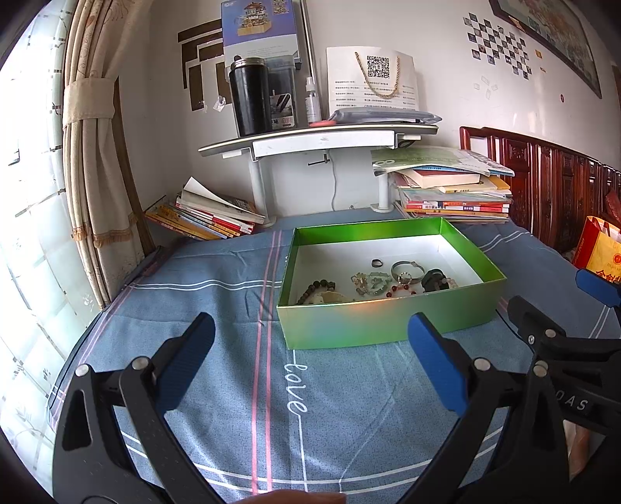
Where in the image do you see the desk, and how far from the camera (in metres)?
[233,387], 0.220 metres

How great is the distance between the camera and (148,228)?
0.522m

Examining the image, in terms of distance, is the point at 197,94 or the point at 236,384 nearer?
the point at 236,384

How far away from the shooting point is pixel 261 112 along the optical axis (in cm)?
38.6

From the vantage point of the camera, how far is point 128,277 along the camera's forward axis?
1.426 ft

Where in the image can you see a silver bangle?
[407, 269]

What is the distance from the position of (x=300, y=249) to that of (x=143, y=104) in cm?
66.4

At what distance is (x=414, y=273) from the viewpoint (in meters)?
0.372

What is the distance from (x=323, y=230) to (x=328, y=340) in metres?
0.203

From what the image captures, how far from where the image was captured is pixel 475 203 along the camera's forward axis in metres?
0.470

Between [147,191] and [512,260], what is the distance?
2.936 feet

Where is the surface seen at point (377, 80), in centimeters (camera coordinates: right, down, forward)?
(16.0, -39.4, 45.1)

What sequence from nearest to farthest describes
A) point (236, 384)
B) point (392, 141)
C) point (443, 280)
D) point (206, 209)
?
point (236, 384), point (443, 280), point (392, 141), point (206, 209)

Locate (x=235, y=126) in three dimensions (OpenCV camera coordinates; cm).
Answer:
(-21.3, -33.8, 59.4)

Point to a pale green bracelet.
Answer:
[370, 281]

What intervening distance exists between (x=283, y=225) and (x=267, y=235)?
10.5 centimetres

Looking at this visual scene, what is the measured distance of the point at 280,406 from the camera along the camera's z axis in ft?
0.659

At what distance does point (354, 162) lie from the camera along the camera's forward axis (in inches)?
25.97

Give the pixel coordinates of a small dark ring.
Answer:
[376, 263]

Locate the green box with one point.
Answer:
(388, 310)

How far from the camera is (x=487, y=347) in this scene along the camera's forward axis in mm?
214

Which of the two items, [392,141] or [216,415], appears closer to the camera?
[216,415]
